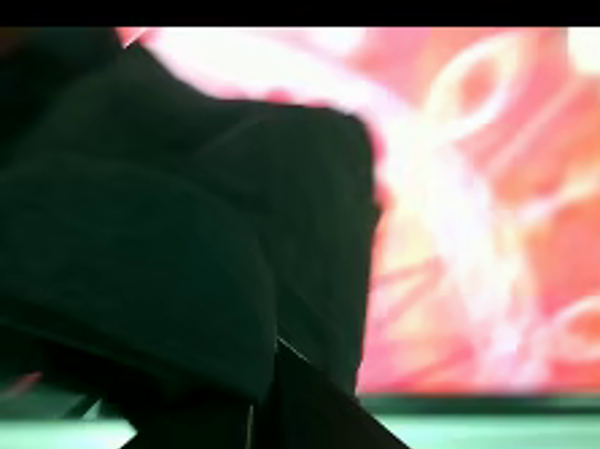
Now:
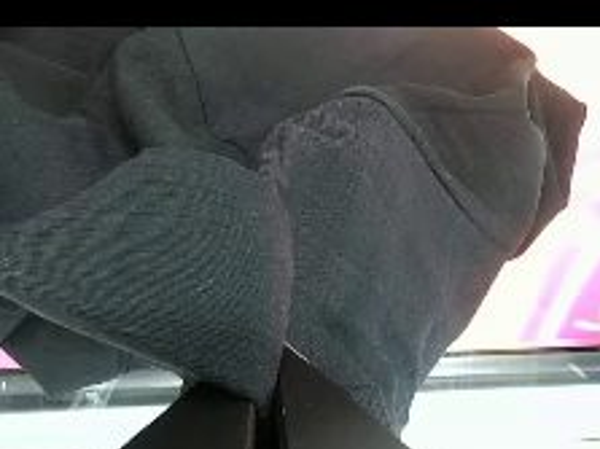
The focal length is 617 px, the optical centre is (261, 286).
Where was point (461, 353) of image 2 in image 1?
hidden
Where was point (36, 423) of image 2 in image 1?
out of view
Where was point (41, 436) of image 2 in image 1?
out of view
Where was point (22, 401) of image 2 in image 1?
out of view
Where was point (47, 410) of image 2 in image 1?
out of view
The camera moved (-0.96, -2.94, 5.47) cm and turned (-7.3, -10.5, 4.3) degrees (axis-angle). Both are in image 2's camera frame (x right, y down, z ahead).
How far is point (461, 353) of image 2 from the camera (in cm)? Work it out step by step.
In image 1: hidden, so can't triangulate
Estimated depth ≈ 39.8 cm
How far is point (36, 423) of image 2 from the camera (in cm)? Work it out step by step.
In image 1: out of view, so can't triangulate
Estimated depth ≈ 41.4 cm
